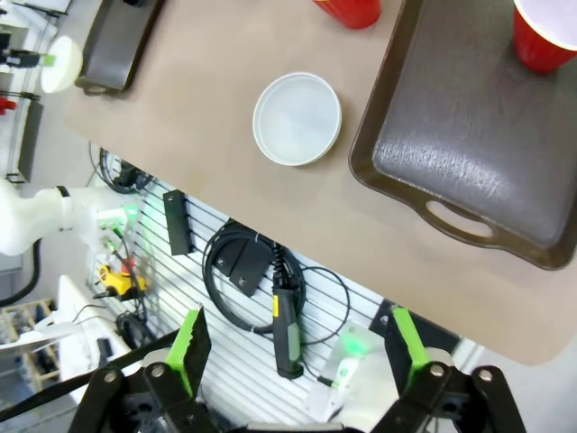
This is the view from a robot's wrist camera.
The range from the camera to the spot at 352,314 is 560 mm.
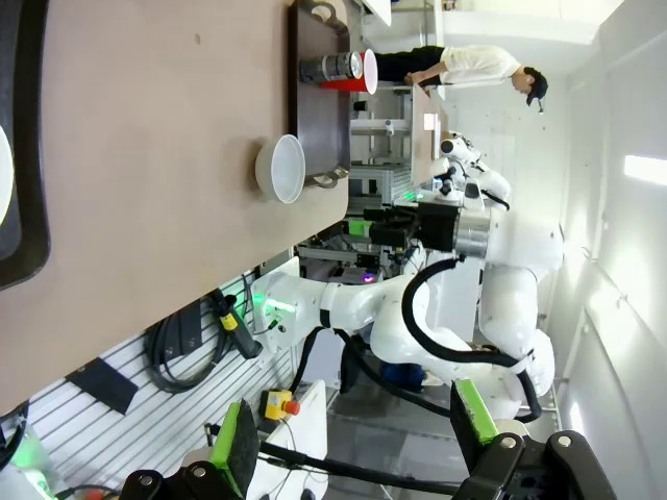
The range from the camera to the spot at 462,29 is 2901 mm.
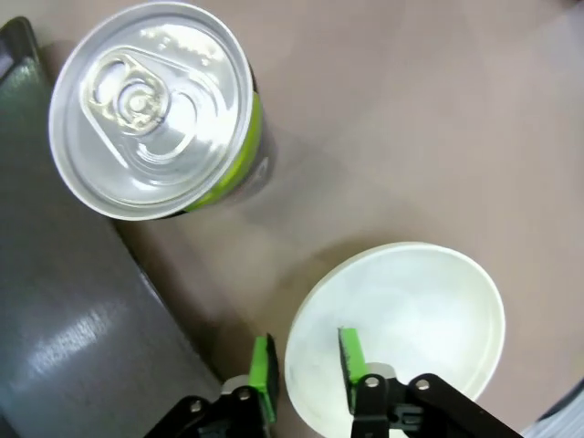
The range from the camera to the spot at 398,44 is 158 mm.
